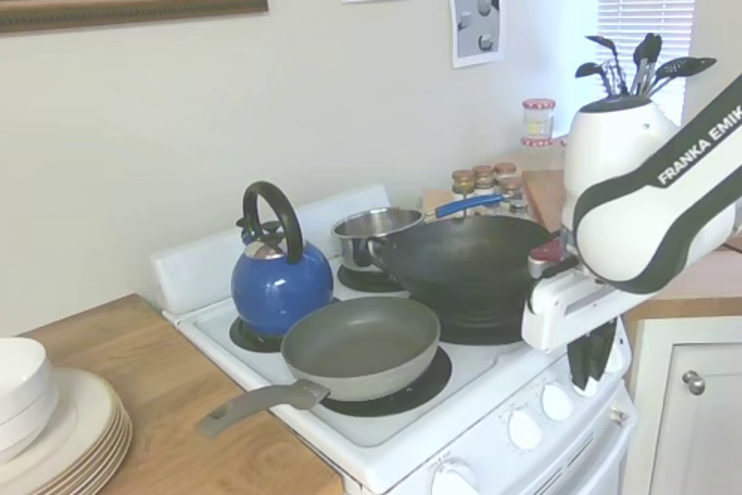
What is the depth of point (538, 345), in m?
0.624
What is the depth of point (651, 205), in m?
0.441
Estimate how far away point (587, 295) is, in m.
0.634
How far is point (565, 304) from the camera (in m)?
0.618
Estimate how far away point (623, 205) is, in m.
0.457
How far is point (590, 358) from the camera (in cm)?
69.1
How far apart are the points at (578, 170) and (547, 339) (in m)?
0.179
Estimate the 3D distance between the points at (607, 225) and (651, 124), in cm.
13.2
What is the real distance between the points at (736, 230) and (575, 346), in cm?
24.4
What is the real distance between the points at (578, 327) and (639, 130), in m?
0.224
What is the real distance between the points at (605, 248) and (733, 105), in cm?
13.9
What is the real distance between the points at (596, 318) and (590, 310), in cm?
1.8
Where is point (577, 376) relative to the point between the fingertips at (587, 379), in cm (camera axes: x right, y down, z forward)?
-1.4, -0.4, -0.3
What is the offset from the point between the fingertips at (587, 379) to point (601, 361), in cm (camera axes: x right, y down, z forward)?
0.9, -2.7, -2.0
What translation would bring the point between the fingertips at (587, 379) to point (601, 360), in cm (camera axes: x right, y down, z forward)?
0.9, -2.9, -2.2
